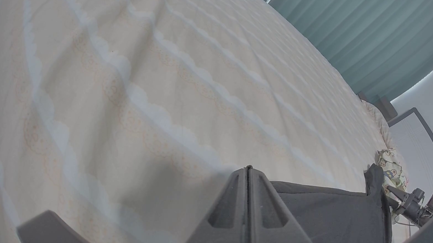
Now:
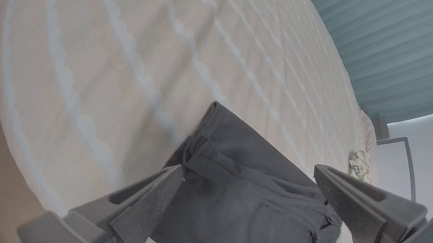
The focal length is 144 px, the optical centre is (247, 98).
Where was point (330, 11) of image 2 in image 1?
[297, 13]
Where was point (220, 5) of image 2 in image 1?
[141, 57]
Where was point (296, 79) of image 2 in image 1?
[298, 119]
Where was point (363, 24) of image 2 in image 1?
[334, 14]
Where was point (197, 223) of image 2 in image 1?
out of view
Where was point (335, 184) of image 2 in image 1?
on the gripper
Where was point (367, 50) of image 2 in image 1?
[346, 39]
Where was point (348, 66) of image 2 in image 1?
[333, 61]
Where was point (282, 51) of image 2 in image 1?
[266, 87]
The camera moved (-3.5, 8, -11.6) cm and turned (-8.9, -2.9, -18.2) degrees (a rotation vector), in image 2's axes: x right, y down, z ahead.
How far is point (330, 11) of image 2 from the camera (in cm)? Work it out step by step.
Same point in image 1: (297, 13)
Lens distortion: too large to triangulate
Estimated depth ≈ 119.8 cm
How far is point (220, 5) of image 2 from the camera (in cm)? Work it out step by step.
Same point in image 1: (141, 57)
Lens distortion: too large to triangulate
Estimated depth ≈ 24.1 cm
